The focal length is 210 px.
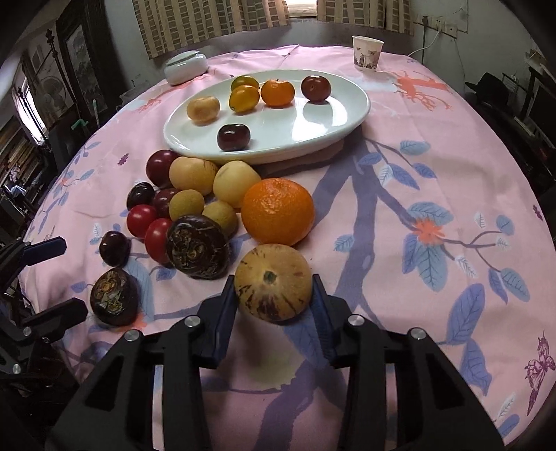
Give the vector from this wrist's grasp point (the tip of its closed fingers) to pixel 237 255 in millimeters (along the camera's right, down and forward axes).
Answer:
(-27, -16, 18)

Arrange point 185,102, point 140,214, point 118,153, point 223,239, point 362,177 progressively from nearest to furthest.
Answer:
point 223,239 < point 140,214 < point 362,177 < point 185,102 < point 118,153

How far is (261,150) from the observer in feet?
0.511

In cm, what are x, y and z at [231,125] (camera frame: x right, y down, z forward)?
(-4.3, -10.1, 19.3)

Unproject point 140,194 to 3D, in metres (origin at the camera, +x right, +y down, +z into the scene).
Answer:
(-0.126, -0.031, 0.170)

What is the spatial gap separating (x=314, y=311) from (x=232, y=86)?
0.317m

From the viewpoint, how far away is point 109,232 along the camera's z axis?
0.490ft

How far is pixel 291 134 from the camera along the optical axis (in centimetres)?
21.4

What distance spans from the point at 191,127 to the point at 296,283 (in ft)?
0.828

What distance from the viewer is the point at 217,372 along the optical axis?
9.8 cm

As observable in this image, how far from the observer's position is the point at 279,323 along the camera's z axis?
0.384 ft

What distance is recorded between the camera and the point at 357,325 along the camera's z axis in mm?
72

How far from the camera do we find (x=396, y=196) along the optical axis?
156 millimetres

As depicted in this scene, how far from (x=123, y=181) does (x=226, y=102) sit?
0.630 ft

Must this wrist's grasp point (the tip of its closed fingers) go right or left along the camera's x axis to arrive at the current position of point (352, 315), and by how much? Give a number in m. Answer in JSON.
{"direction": "right", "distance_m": 0.033}

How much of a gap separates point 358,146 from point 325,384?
0.206 m

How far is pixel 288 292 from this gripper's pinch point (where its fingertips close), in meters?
0.031

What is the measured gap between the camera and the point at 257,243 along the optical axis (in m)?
0.150

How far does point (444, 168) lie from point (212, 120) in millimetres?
290

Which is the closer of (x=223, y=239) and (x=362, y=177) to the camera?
(x=223, y=239)

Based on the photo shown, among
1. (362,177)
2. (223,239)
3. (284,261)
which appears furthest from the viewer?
(362,177)

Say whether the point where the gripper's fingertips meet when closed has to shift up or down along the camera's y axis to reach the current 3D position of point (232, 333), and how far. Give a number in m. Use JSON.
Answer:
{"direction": "down", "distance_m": 0.027}

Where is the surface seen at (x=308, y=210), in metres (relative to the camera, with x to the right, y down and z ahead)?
(0.020, -0.010, 0.128)

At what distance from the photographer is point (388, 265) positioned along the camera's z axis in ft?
0.407

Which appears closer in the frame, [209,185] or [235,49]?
[209,185]

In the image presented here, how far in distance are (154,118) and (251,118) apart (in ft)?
0.800

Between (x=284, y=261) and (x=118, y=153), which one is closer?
(x=284, y=261)
